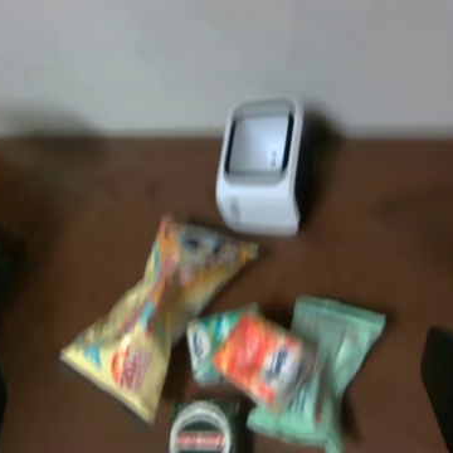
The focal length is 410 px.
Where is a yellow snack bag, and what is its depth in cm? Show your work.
Location: (120, 352)
Opposite edges: (104, 389), (206, 229)
Span in the image = √((206 - 104)² + (389 - 229)²) = 190 px
Real span ≈ 18.3 cm
Depth = focal length × real span / span in the image = 410 × 18.3 / 190 = 39.5 cm
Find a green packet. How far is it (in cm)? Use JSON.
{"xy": [340, 327], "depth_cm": 33.3}
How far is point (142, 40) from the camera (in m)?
0.486
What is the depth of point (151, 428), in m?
0.391
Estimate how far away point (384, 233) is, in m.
0.397
